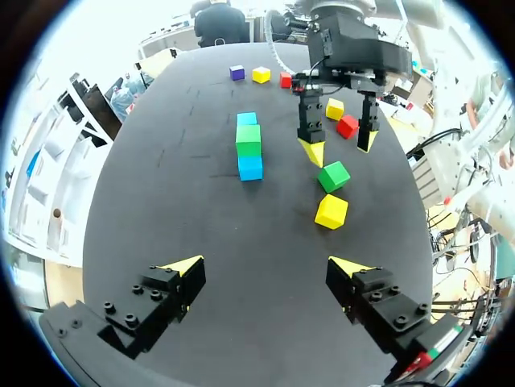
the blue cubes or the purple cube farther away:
the purple cube
